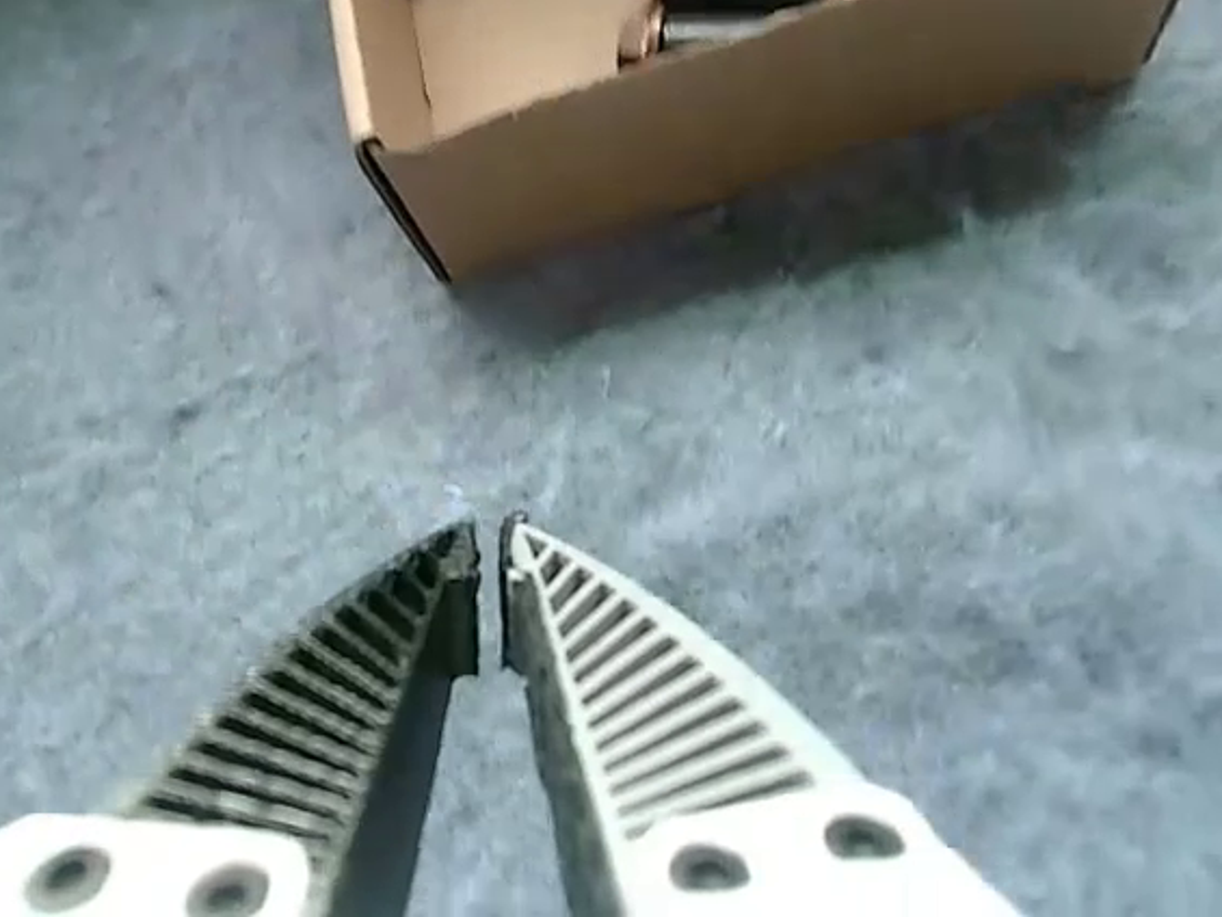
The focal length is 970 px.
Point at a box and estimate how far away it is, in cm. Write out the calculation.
Location: (749, 107)
Edges: (340, 81), (1119, 81)
Size in the image = 1119 - 340 = 779 px
Real size ≈ 15.2 cm
Depth = focal length · real size / size in the image = 970 · 15.2 / 779 = 18.9 cm
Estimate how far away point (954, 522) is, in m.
0.166
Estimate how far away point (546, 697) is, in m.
0.103
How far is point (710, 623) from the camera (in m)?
0.169
